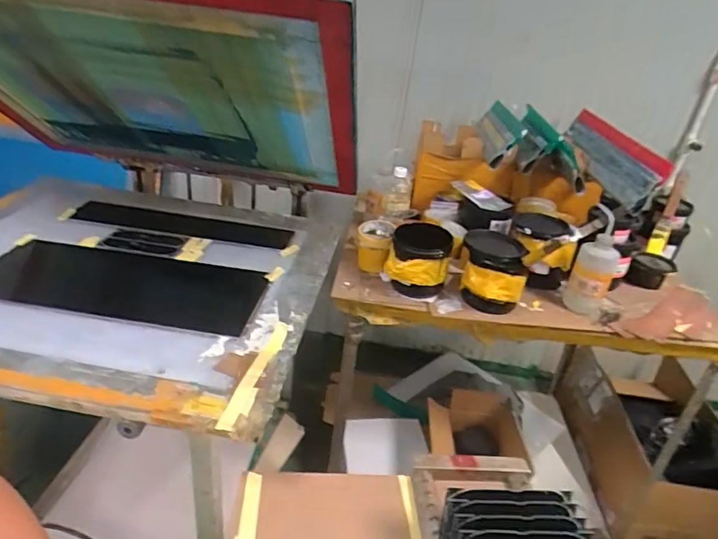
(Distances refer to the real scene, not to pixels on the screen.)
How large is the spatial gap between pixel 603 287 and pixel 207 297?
0.934 m

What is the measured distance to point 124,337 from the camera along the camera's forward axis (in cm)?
77.8

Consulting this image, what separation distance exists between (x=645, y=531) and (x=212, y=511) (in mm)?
1231

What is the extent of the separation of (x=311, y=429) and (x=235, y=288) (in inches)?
28.89

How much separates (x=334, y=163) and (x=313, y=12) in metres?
0.533

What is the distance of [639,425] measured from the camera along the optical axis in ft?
5.574

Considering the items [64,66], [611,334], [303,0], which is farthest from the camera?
[611,334]

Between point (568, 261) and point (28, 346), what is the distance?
1.026 metres

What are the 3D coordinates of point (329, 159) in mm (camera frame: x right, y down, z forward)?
(-68, -253, 1126)

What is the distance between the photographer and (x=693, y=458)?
1474 mm

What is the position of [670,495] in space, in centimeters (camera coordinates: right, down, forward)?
(83.1, 60.2, 133.8)

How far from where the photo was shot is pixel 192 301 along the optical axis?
4.226ft

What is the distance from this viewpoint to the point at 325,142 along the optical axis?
103.7cm

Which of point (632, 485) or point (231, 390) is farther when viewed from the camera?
point (632, 485)

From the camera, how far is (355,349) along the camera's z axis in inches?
74.23

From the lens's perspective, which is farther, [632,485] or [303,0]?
[632,485]

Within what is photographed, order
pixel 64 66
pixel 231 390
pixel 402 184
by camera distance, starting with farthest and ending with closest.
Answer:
pixel 402 184, pixel 64 66, pixel 231 390

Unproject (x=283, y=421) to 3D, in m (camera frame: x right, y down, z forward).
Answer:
(-0.257, 0.512, 1.670)

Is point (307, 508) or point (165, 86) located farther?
point (165, 86)

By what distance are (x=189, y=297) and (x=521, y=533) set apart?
0.978 m

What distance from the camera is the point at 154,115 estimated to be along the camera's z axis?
1005 mm

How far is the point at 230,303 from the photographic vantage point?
1281mm

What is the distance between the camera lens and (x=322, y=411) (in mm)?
1807
